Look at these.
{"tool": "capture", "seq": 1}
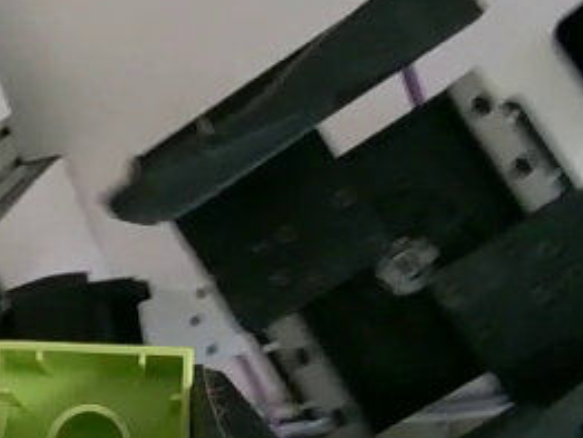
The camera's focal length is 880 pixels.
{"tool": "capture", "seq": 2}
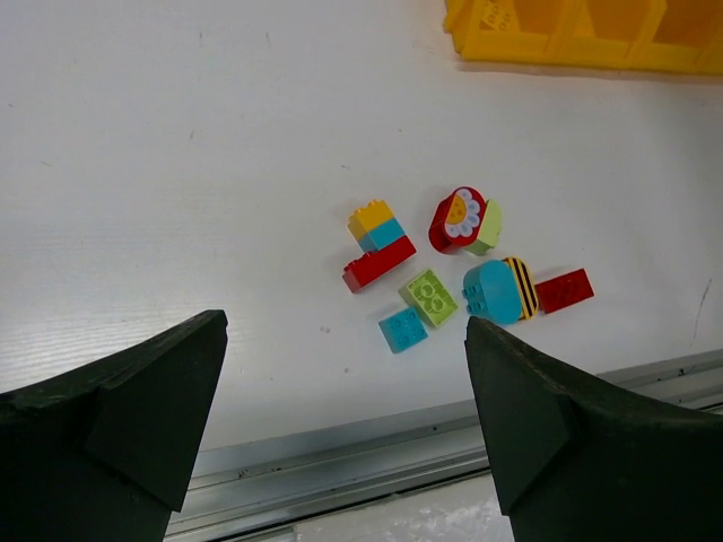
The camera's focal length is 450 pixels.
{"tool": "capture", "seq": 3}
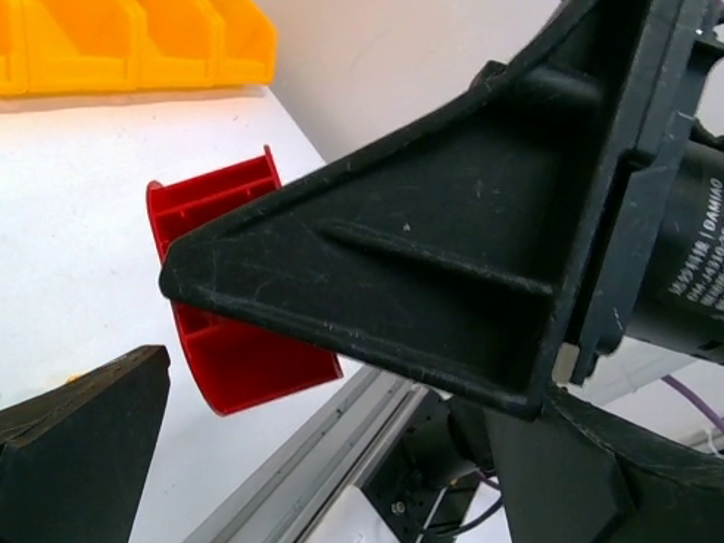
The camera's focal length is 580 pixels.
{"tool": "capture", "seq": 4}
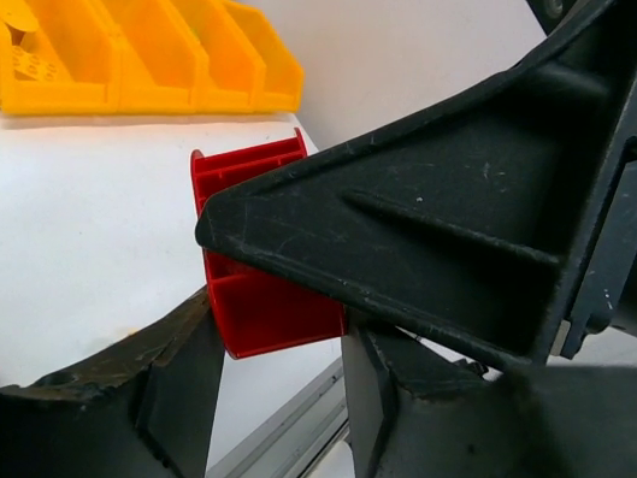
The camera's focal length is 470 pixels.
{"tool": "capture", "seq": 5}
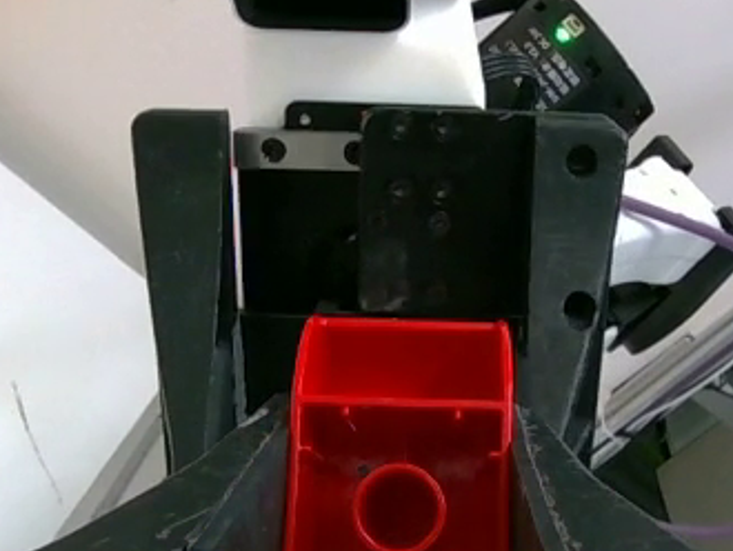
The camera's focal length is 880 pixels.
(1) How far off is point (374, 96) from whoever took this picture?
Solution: around 221 millimeters
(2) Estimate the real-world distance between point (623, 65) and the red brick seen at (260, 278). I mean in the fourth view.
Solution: around 91 millimeters
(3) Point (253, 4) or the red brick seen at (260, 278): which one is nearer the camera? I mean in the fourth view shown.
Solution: the red brick seen at (260, 278)
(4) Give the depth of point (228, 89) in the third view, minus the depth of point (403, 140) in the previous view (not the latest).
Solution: 632 millimeters
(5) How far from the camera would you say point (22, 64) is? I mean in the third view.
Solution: around 452 millimeters
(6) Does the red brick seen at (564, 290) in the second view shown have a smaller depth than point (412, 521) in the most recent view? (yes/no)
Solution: no
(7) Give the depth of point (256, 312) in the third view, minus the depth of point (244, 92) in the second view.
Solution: -305 millimeters
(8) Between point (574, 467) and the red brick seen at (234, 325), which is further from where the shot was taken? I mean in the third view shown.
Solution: the red brick seen at (234, 325)
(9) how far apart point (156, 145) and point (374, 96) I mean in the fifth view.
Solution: around 56 millimeters
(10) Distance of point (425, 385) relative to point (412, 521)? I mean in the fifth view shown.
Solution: around 21 millimeters
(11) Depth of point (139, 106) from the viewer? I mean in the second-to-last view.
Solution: around 525 millimeters
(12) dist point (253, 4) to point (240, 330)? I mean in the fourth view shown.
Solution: around 928 millimeters
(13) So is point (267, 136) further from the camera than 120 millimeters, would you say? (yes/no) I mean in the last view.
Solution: yes
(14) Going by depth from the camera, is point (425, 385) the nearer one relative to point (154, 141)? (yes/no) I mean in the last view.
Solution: yes
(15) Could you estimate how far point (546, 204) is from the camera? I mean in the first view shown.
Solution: around 247 millimeters
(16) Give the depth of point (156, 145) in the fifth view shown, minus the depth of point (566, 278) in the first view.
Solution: -47 millimeters
